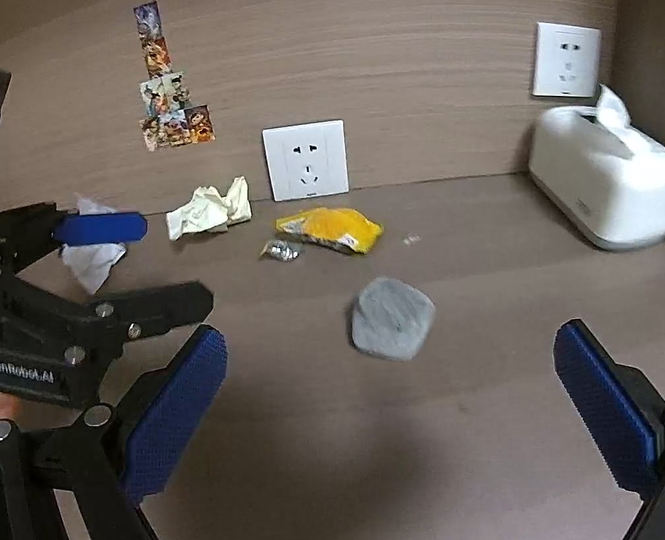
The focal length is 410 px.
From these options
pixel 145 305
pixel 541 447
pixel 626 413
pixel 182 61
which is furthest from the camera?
pixel 182 61

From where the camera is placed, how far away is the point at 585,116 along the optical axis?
0.344m

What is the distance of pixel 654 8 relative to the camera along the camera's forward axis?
0.805 feet

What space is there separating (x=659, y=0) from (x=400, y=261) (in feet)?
1.249

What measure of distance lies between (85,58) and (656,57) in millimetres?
611

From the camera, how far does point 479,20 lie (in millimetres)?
332

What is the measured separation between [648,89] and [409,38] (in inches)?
10.47

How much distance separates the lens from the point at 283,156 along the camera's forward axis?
1.373 ft

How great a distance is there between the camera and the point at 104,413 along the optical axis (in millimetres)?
76

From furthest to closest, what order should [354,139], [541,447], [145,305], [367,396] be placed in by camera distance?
1. [354,139]
2. [367,396]
3. [541,447]
4. [145,305]

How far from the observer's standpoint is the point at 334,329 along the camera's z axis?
11.88 inches

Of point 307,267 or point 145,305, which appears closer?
point 145,305

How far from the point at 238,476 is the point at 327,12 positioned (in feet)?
1.268

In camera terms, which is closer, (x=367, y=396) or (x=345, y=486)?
(x=345, y=486)

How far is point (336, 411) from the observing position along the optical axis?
24.8cm

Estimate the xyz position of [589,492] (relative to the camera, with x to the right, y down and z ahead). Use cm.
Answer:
(13.7, 13.4, 17.1)

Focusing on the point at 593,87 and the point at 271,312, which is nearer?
the point at 271,312

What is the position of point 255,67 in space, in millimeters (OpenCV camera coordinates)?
(-83, -198, 365)

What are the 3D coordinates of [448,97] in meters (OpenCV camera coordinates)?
(0.120, -0.181, 0.387)

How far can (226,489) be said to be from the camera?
0.211 metres

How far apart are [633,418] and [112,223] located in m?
0.255

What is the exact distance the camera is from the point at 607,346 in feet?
0.800

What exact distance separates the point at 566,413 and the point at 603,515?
7.5cm
